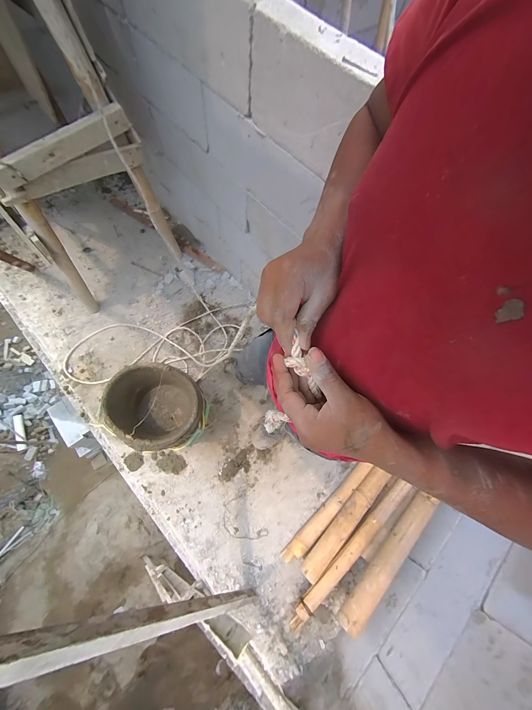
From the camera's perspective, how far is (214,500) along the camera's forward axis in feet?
3.699

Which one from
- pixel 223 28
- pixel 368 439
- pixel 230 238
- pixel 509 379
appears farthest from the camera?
pixel 230 238

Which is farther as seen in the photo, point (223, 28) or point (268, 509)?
point (268, 509)

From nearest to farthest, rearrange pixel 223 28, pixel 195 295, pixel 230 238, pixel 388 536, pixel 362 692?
pixel 223 28 < pixel 362 692 < pixel 388 536 < pixel 230 238 < pixel 195 295

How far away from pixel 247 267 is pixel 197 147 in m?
0.526

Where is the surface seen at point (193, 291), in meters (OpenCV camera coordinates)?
(-0.434, -0.378, 1.500)

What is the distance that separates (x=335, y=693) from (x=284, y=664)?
0.772 feet

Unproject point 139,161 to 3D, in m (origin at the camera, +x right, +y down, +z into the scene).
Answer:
(-0.507, -0.772, 1.005)

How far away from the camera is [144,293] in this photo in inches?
57.74

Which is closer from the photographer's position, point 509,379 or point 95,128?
point 509,379

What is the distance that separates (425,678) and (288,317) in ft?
3.621

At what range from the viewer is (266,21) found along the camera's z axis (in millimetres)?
514

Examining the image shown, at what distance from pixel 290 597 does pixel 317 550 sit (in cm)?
25.2

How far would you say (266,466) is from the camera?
1.192 metres

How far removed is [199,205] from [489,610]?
1.858m

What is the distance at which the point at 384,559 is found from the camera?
0.931 meters

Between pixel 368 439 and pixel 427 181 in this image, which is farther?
pixel 368 439

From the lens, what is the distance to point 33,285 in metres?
1.474

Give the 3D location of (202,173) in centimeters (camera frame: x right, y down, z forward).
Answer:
(-27.4, -78.0, 108.2)

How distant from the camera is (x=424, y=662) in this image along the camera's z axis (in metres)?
0.717

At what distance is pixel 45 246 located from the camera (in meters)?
1.007

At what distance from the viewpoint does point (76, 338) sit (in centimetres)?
136.9

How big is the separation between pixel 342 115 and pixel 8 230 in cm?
210.2
